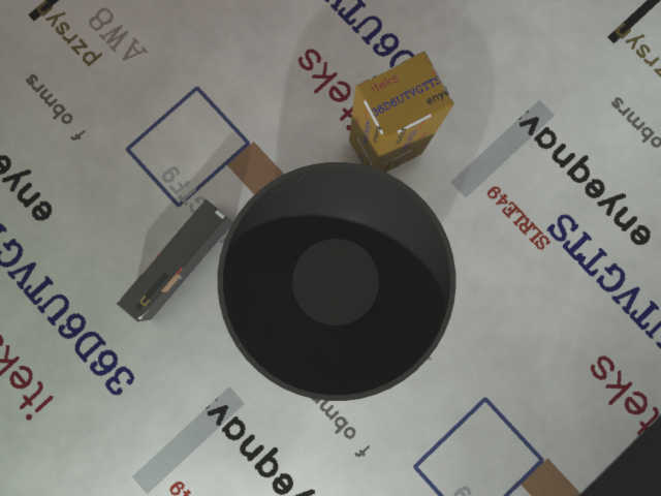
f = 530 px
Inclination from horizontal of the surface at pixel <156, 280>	0°
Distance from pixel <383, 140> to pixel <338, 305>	11 cm
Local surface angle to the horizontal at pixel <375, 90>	0°
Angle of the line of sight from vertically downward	5°
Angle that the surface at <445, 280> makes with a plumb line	7°
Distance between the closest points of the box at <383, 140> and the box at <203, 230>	9 cm
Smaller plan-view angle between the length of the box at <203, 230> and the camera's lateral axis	50°
